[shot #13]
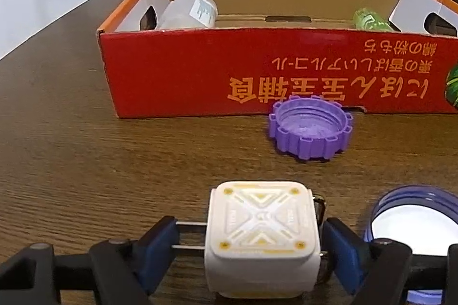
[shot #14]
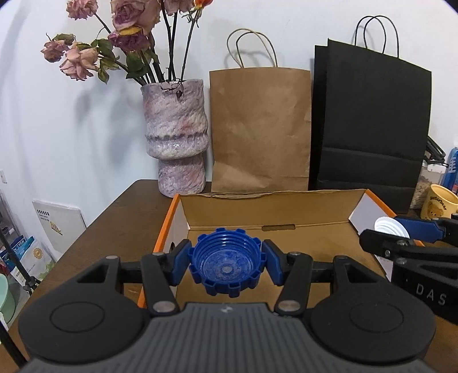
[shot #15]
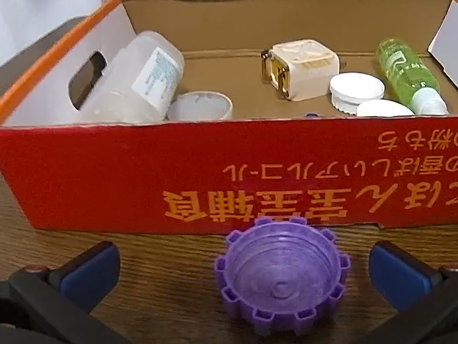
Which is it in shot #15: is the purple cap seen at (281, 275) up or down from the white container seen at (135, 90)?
Down.
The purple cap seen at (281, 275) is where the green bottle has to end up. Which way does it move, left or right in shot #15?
Left.
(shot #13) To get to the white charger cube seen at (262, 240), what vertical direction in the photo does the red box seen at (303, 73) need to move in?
Down.
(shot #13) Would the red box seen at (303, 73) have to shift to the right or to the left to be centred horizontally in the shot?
Left.
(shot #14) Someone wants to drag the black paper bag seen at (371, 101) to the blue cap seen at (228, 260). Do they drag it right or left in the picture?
Left.
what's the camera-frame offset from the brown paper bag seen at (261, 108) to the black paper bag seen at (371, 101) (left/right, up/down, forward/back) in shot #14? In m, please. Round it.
Right 0.20m, up 0.00m, back 0.09m.
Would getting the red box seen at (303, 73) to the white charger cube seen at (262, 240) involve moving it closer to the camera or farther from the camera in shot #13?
Closer.
